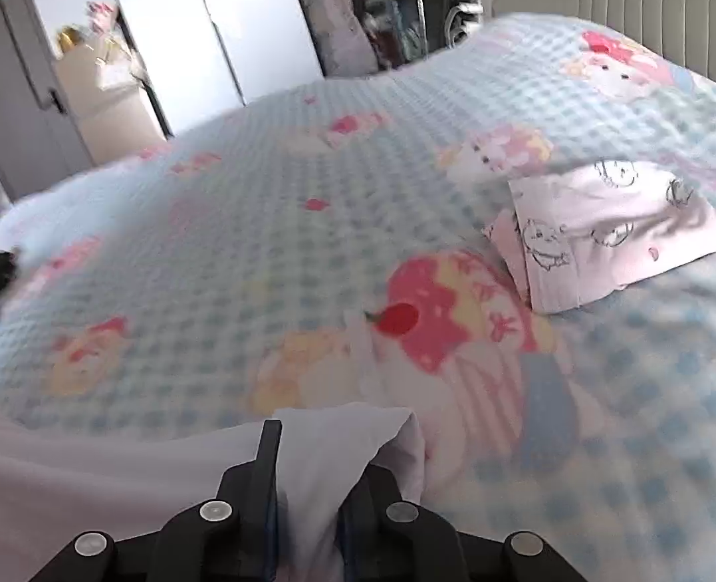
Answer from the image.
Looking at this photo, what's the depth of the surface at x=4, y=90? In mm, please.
1689 millimetres, roughly.
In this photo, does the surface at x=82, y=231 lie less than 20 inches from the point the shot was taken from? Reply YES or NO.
NO
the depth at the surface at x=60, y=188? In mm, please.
I'd estimate 1058 millimetres.
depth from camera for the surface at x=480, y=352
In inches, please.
Close to 9.6 inches.
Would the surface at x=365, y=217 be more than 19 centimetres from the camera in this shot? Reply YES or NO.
YES
